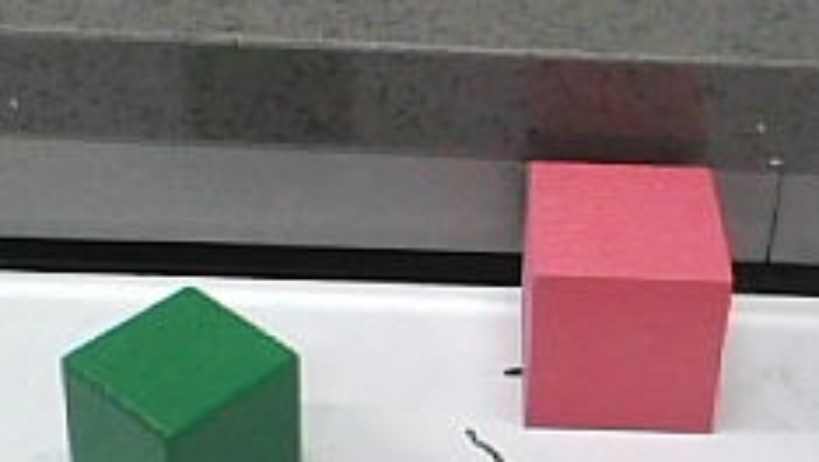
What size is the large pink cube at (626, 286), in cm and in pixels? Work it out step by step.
True size: about 8.2 cm
Opposite edges: (621, 429), (631, 167)
Size in pixels = sqrt((631 - 621)^2 + (429 - 167)^2) = 262 px
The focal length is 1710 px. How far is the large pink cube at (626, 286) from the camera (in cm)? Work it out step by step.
Distance from the camera = focal length * true size / size in pixels = 1710 * 8.2 / 262 = 53.5 cm
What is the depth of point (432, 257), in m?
0.601
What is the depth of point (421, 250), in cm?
60.0
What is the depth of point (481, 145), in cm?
56.7
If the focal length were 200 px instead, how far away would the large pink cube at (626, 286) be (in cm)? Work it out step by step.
Distance from the camera = focal length * true size / size in pixels = 200 * 8.2 / 262 = 6.3 cm
